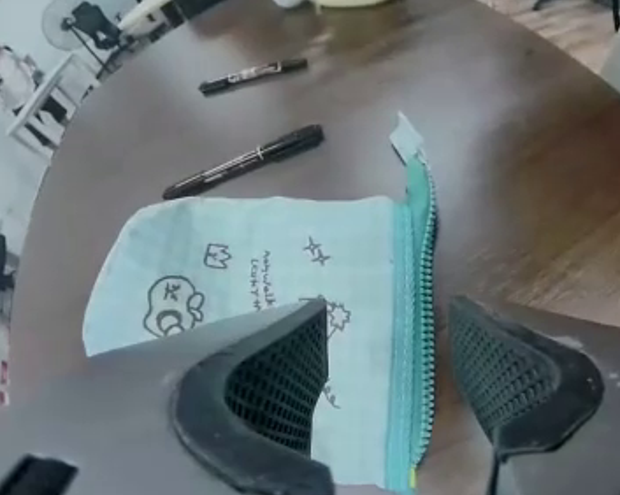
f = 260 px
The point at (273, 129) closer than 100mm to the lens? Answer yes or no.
no
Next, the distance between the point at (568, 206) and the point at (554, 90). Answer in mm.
It comes to 119mm.
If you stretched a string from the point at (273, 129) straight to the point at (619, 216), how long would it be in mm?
Around 294mm.
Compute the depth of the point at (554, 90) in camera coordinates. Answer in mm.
139mm from the camera.
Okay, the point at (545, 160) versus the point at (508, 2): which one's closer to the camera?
I'd say the point at (545, 160).
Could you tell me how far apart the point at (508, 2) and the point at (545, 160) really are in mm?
Around 2139mm, point to point.
